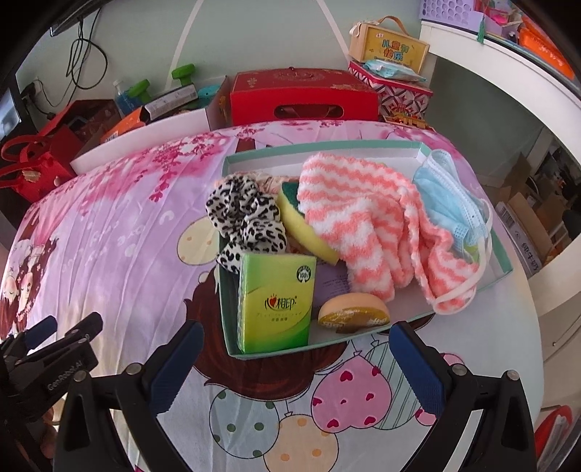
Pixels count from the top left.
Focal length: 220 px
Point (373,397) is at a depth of 14.1 centimetres.
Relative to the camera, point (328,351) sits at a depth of 16.5 centimetres.
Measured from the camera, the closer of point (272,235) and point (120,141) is point (272,235).
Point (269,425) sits 13.4 centimetres from the camera.
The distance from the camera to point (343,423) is 13.2 centimetres.
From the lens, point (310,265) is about 14.5 centimetres away.
